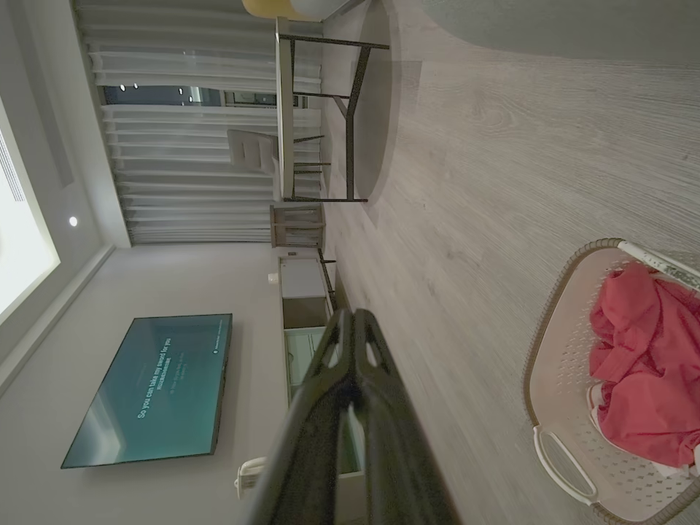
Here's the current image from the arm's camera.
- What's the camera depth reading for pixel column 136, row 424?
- About 2.22 meters.
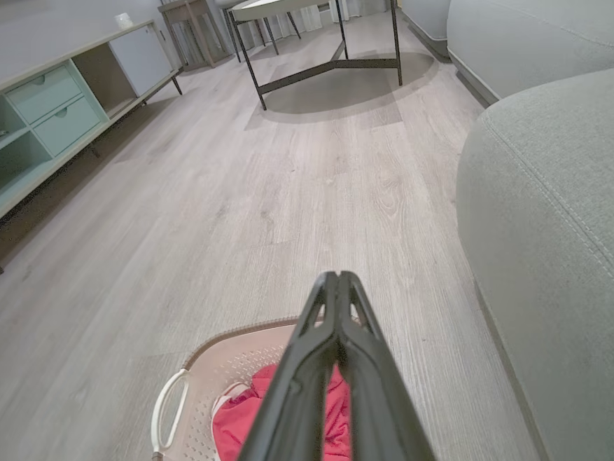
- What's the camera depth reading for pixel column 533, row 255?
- About 0.33 meters.
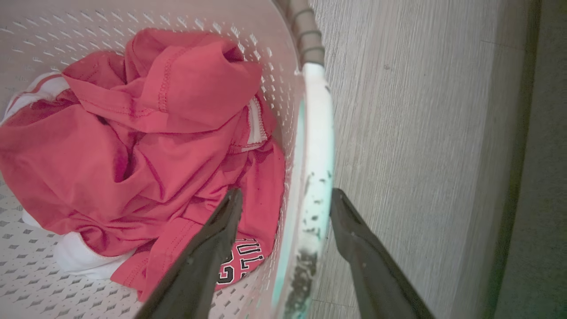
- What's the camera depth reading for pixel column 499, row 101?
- About 0.24 meters.
